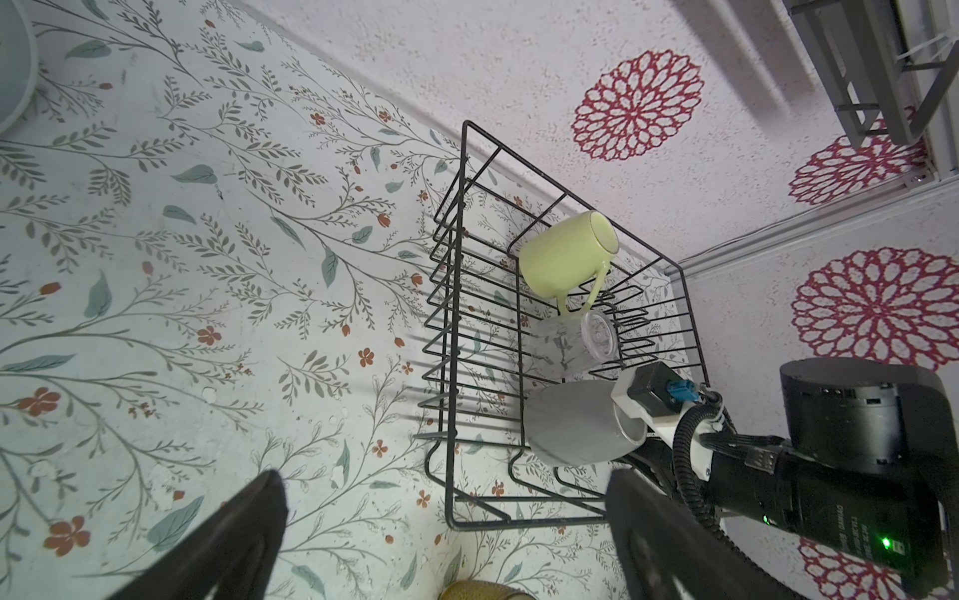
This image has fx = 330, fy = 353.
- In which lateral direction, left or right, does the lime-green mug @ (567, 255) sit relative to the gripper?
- Right.
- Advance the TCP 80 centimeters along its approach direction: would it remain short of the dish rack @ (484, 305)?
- No.
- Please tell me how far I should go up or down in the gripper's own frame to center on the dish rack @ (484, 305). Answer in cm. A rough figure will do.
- 11 centimeters down.
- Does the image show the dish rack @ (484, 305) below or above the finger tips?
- Above.
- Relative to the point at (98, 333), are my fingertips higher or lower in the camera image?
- Lower.
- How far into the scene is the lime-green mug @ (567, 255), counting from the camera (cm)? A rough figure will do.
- 40 centimeters.
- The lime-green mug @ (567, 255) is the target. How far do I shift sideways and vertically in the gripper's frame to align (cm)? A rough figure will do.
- 13 centimeters right, 5 centimeters down.
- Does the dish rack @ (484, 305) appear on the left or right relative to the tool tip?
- Right.
